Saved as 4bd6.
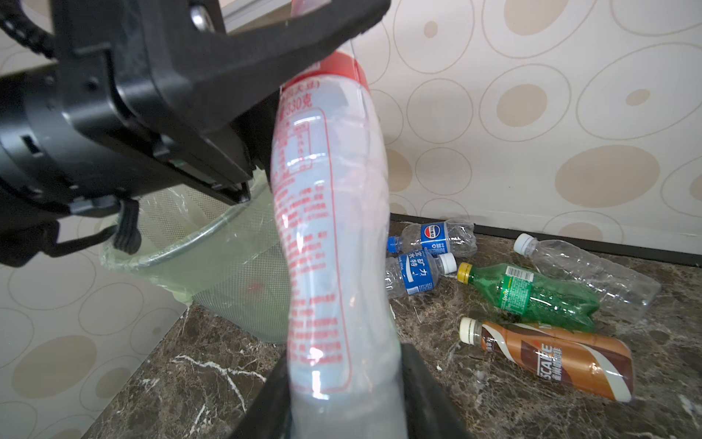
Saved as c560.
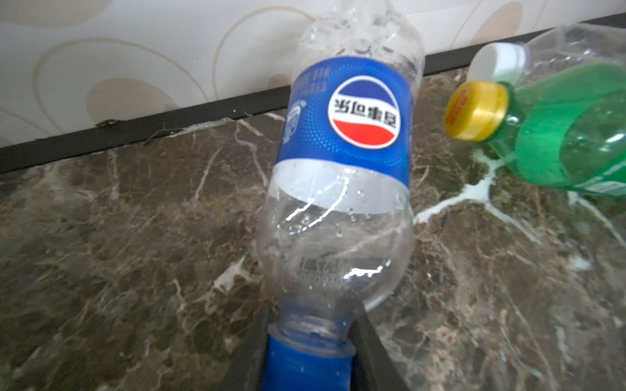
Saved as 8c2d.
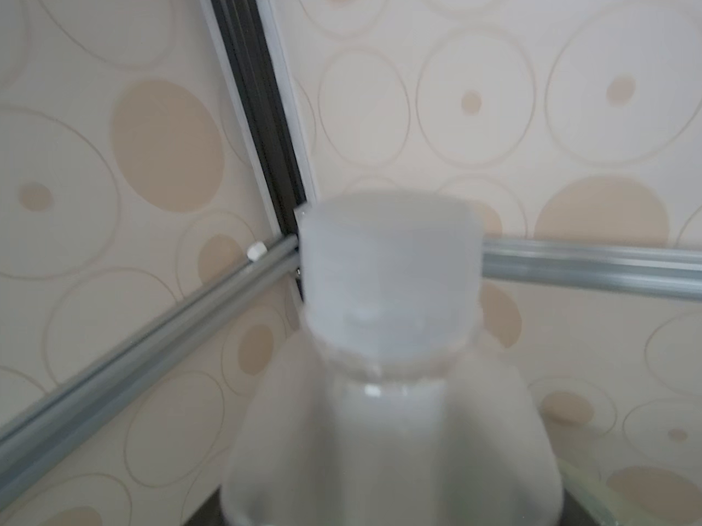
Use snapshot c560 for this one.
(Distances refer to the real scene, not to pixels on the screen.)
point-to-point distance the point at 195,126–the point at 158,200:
0.052m
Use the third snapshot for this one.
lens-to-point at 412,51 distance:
0.328m
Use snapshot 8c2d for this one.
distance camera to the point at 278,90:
0.414m
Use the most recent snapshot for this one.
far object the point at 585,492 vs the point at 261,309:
the point at 261,309
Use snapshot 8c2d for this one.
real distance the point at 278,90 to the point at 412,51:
0.155m
